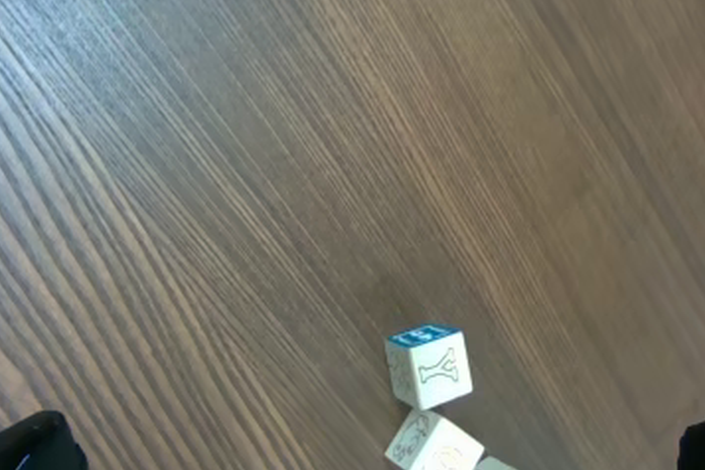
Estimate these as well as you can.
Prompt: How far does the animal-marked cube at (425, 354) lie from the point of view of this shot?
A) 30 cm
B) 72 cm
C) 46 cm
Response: A) 30 cm

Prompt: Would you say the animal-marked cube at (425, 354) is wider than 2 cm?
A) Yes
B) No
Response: A) Yes

